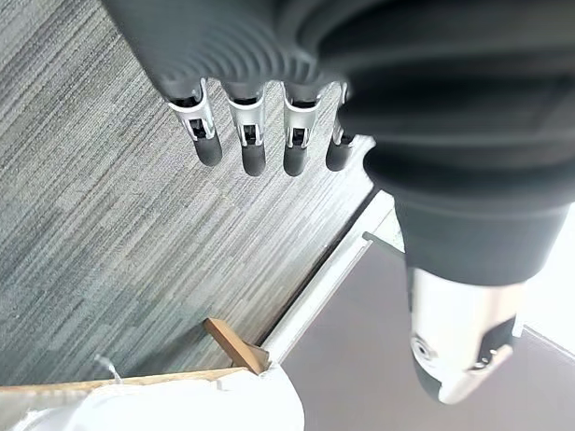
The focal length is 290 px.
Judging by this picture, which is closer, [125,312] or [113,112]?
[113,112]

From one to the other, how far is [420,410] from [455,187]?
153.3cm

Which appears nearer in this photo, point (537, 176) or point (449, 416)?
point (537, 176)

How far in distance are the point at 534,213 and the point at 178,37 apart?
0.093m

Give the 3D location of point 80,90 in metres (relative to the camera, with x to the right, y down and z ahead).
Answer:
(-0.354, -0.212, 0.525)

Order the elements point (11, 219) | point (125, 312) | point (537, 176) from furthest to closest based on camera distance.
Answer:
1. point (125, 312)
2. point (11, 219)
3. point (537, 176)

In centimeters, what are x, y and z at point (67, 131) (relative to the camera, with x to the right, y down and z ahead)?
(-38.6, -14.7, 53.5)

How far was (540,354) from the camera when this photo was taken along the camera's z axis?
44.00 inches

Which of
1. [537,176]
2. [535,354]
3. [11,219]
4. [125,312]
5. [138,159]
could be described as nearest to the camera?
[537,176]

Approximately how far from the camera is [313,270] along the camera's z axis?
1478mm

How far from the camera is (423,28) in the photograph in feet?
0.166

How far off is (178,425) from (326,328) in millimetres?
1093

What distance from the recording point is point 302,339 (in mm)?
1482

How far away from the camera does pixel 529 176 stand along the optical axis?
61mm

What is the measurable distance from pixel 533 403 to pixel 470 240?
1533 mm

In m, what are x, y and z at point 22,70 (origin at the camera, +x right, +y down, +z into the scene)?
(-0.400, -0.219, 0.462)

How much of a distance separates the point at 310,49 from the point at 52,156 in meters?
0.631

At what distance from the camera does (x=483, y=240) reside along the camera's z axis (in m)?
0.076

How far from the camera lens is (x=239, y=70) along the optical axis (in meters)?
0.083

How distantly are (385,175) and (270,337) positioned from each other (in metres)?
1.417

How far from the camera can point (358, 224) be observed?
5.210ft

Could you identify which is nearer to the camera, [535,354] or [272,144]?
[272,144]

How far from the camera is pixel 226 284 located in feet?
3.408
